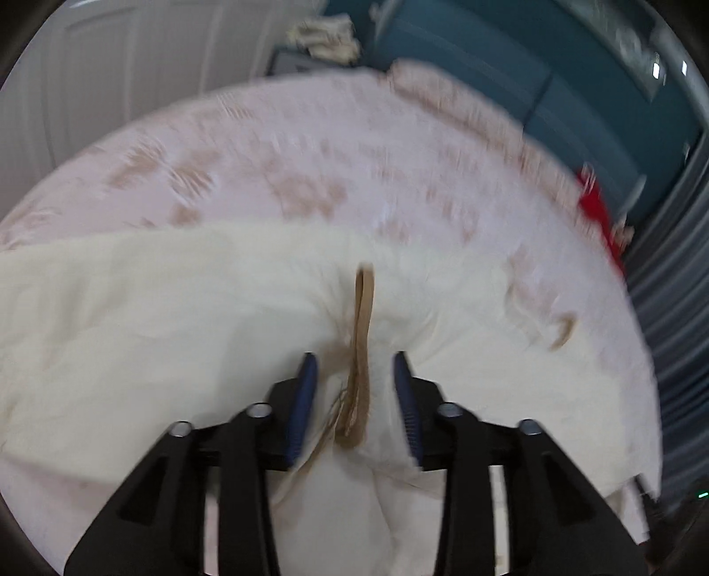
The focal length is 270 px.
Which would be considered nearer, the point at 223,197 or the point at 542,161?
the point at 223,197

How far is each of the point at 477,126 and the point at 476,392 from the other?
1109 mm

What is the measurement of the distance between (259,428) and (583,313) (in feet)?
2.149

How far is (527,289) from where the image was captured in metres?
0.373

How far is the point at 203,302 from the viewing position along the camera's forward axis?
0.554ft

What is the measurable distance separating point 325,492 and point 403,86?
47.56 inches

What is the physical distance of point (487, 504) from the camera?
0.040 meters

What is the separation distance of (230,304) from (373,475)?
0.474ft

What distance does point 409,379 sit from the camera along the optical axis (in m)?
0.096

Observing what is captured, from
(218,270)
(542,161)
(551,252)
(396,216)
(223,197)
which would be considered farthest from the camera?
(542,161)

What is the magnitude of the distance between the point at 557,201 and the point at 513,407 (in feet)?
3.893

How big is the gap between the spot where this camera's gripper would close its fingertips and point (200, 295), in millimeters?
120

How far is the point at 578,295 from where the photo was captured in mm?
485

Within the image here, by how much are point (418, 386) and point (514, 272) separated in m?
0.376

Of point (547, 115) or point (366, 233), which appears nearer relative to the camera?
point (366, 233)

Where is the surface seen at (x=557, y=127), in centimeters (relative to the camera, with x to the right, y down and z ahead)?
(112.8, -89.2, 100.7)

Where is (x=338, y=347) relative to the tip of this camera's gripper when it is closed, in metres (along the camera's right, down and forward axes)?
(-0.011, 0.006, 0.053)

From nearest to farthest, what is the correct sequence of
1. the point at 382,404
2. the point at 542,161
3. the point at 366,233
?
1. the point at 382,404
2. the point at 366,233
3. the point at 542,161

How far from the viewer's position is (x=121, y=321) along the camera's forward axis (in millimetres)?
133

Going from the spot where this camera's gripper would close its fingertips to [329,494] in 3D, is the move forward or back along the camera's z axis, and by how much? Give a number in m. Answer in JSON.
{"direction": "back", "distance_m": 0.021}

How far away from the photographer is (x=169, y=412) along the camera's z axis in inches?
4.70

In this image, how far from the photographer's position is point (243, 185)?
25.1 centimetres

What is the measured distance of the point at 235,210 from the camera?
0.228 metres

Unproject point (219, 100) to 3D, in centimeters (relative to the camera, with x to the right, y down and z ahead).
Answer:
(-23.1, -31.9, 34.2)

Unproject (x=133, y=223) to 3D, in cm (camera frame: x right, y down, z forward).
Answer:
(-19.0, -5.6, 17.2)

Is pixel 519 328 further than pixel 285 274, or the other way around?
pixel 519 328

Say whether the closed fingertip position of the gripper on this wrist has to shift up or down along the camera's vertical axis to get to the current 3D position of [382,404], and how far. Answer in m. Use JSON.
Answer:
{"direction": "down", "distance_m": 0.037}
